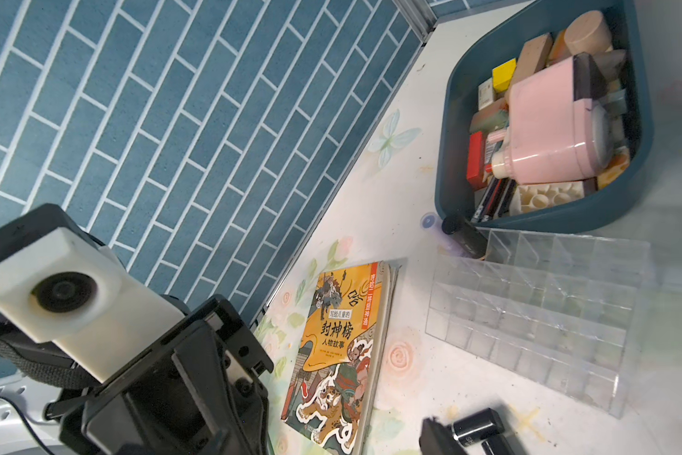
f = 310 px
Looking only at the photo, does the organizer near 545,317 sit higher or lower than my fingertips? higher
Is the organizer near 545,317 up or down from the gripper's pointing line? down
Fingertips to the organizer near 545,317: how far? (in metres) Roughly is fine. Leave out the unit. 0.26
